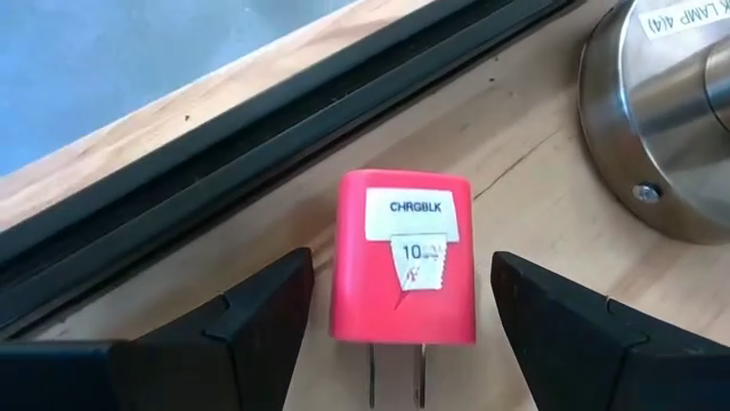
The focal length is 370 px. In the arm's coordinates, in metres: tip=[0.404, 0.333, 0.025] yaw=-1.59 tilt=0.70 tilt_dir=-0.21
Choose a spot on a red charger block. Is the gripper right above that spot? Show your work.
Red charger block: pixel (402, 257)
Going straight down, the gripper lands at: (401, 273)
Gap right in the image ≈ -0.007 m
Gap up in the image ≈ -0.001 m
Image right, in the arm's axes = (cos(yaw), sin(yaw)) = (cos(-1.59), sin(-1.59)) = (-0.019, -1.000)
Image up, in the arm's axes = (-sin(yaw), cos(yaw)) = (1.000, -0.019)
Move = gap right × image right + gap up × image up = -0.007 × (-0.019, -1.000) + (-0.001) × (1.000, -0.019) = (-0.001, 0.007) m
Goal = tip + move = (0.404, 0.333) + (-0.001, 0.007) = (0.403, 0.340) m
Distance to move = √((-0.001)² + 0.007²) = 0.007 m
Lined up (within 0.02 m)? 0.007 < 0.02, so yes
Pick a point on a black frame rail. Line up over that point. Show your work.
Black frame rail: pixel (285, 114)
Going straight down, the gripper lands at: (401, 273)
Gap right in the image ≈ -0.036 m
Gap up in the image ≈ 0.038 m
Image right, in the arm's axes = (cos(yaw), sin(yaw)) = (cos(-1.59), sin(-1.59)) = (-0.019, -1.000)
Image up, in the arm's axes = (-sin(yaw), cos(yaw)) = (1.000, -0.019)
Move = gap right × image right + gap up × image up = -0.036 × (-0.019, -1.000) + 0.038 × (1.000, -0.019) = (0.039, 0.035) m
Goal = tip + move = (0.404, 0.333) + (0.039, 0.035) = (0.443, 0.368) m
Distance to move = √(0.039² + 0.035²) = 0.052 m
Lined up already (within 0.02 m)? 0.052 ≥ 0.02, so no
